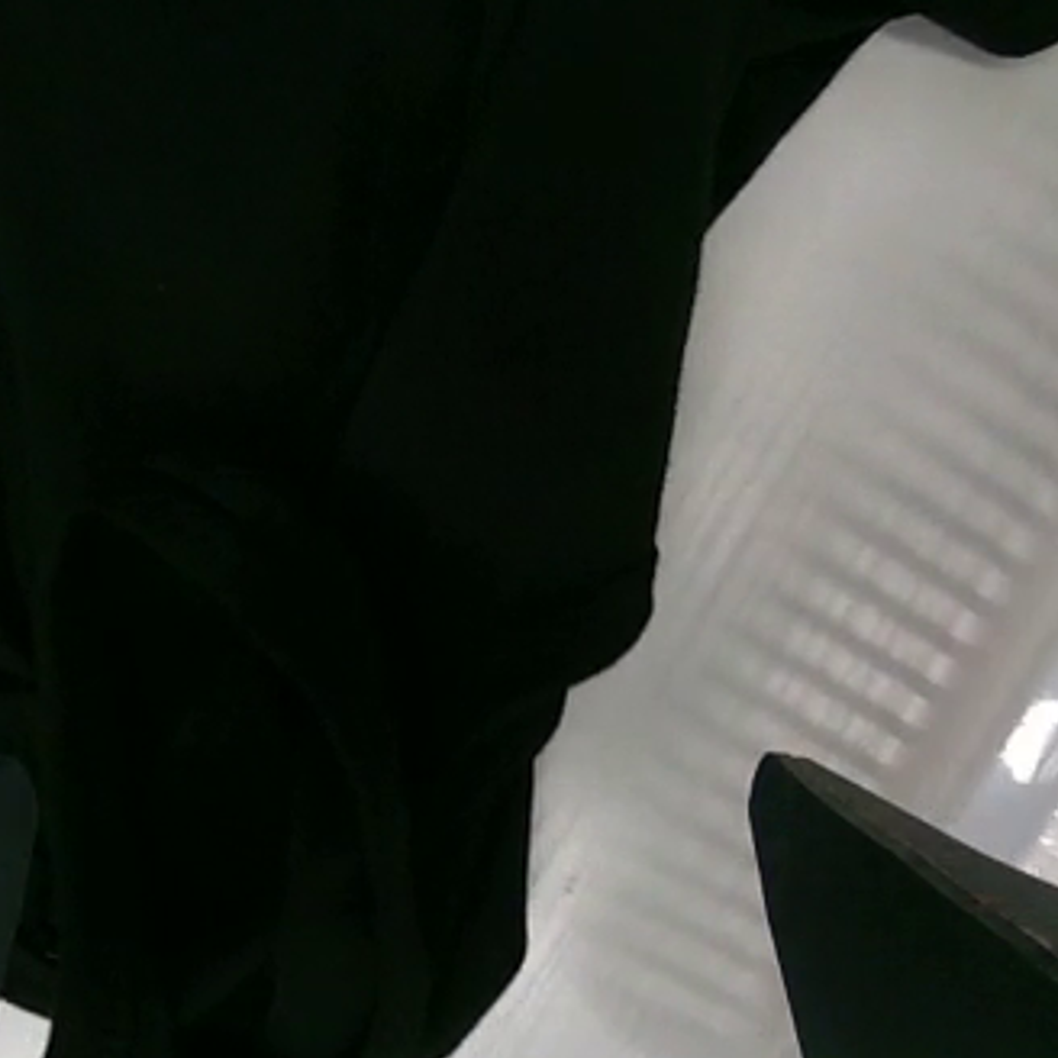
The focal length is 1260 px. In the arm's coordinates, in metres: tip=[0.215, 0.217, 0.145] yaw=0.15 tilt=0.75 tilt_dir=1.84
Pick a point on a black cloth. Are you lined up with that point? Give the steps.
Black cloth: at (282, 195)
Where the gripper would land, going straight down: (449, 668)
Error right in the image: about -0.036 m
Error up in the image: about 0.092 m
Image right, in the arm's axes = (cos(yaw), sin(yaw)) = (cos(0.15), sin(0.15)) = (0.989, 0.149)
Image up, in the arm's axes = (-sin(yaw), cos(yaw)) = (-0.149, 0.989)
Move = error right * image right + error up * image up = -0.036 * (0.989, 0.149) + 0.092 * (-0.149, 0.989) = (-0.049, 0.086) m
Goal = tip + move = (0.215, 0.217) + (-0.049, 0.086) = (0.166, 0.303) m
Distance to move = sqrt((-0.049)^2 + 0.086^2) = 0.099 m
Lined up (within 0.02 m)? 0.099 >= 0.02, so no
